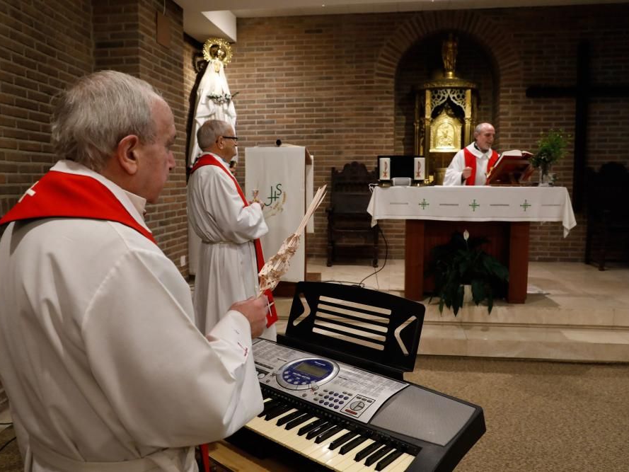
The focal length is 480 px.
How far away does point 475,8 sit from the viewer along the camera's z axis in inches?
253

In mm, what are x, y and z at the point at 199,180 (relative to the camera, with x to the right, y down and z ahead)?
(-738, -356, 3103)

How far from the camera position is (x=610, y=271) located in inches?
230

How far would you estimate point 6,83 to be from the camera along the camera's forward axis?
325 centimetres

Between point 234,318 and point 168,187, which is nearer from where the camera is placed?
point 234,318

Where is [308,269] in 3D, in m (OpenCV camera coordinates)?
(-0.08, 0.42, 6.03)

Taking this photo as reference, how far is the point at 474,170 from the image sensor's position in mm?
5535

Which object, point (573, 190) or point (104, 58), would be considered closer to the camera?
point (104, 58)

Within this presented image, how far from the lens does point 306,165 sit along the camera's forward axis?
15.7 ft

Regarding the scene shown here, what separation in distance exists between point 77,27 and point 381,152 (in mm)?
4004

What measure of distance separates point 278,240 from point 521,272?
2.27 m

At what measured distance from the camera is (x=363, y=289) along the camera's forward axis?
1340 mm

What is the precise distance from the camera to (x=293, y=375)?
1261 millimetres

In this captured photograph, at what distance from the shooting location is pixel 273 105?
22.7 feet

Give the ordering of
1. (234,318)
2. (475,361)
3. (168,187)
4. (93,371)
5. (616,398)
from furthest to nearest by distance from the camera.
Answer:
1. (168,187)
2. (475,361)
3. (616,398)
4. (234,318)
5. (93,371)

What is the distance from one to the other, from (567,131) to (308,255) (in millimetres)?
3990

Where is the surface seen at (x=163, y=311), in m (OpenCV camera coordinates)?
(-0.24, 0.12, 0.78)

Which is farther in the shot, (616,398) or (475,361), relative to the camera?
(475,361)

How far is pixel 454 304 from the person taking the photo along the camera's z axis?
4127mm

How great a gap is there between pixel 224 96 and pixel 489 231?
3.66 meters

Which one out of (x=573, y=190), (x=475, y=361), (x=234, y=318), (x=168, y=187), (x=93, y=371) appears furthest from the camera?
(x=573, y=190)

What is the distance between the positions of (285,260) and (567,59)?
6.71 meters

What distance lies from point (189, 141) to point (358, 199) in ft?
7.61
